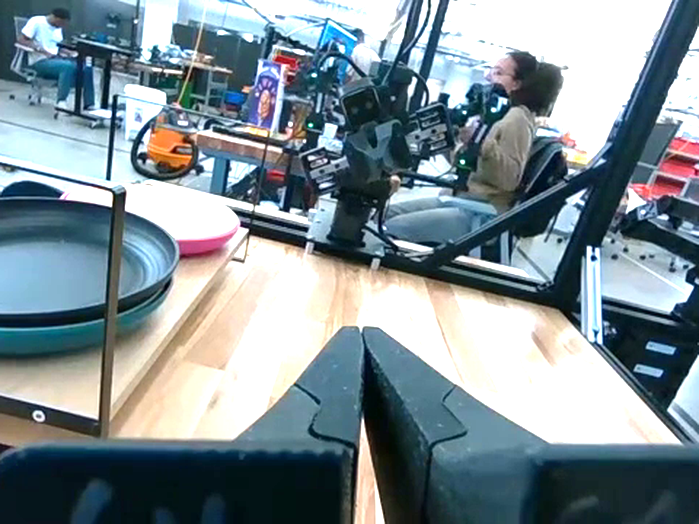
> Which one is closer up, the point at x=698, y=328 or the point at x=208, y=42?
the point at x=698, y=328
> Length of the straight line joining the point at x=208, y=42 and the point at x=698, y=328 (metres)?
4.579 metres
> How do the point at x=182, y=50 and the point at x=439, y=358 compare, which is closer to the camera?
the point at x=439, y=358
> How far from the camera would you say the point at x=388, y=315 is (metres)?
0.602 metres
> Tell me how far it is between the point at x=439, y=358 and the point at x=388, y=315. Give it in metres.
0.097 metres
